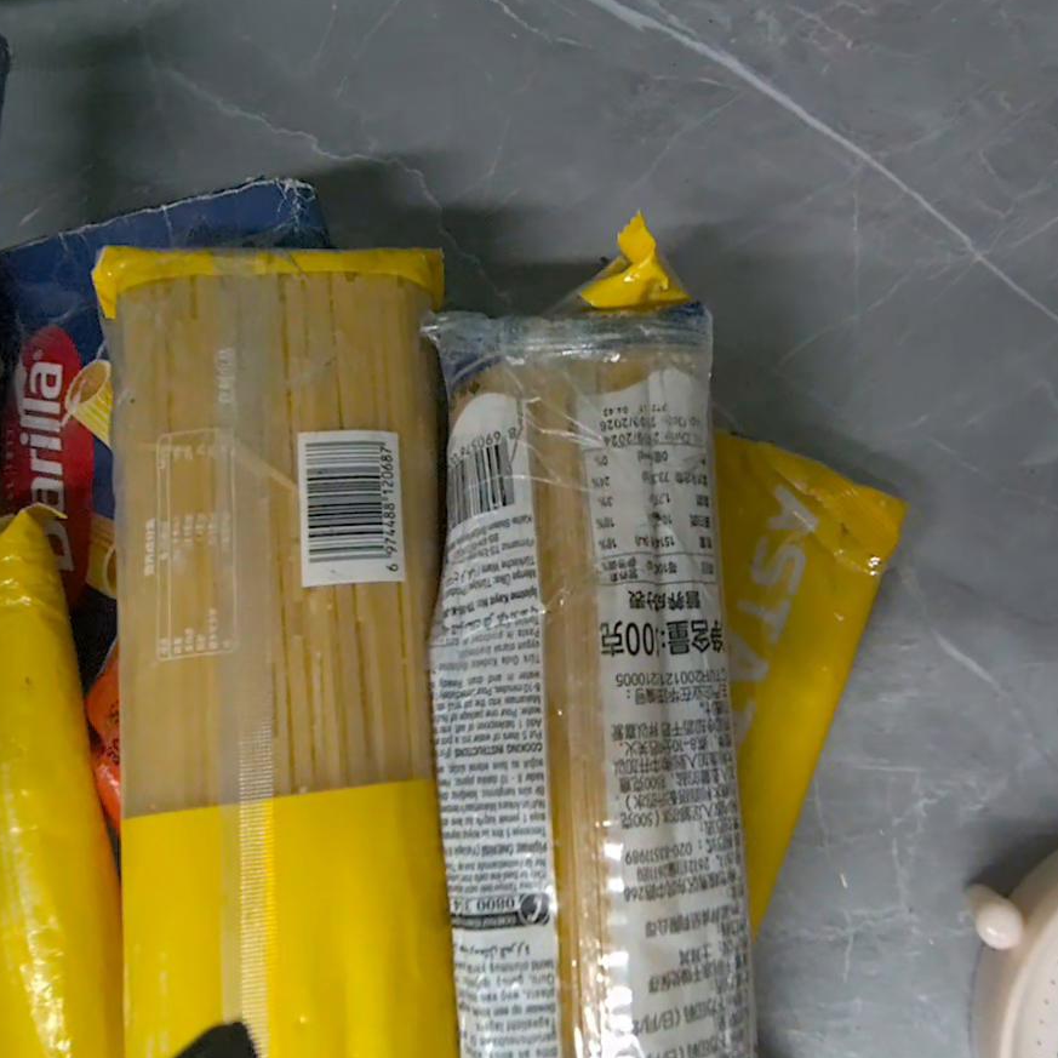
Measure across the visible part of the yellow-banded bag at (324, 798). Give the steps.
Real size ≈ 7.2 cm
Edges: (125, 805), (437, 795)
Size in the image = √((437 - 125)² + (805 - 795)²) = 312 px
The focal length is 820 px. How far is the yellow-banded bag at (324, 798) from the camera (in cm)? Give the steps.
Distance = focal length × real size / size in the image = 820 × 7.2 / 312 = 18.9 cm
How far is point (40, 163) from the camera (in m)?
0.356
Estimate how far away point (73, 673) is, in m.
0.241
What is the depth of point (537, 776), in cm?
19.4
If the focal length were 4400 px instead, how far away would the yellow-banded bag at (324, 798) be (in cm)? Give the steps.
Distance = focal length × real size / size in the image = 4400 × 7.2 / 312 = 101.5 cm
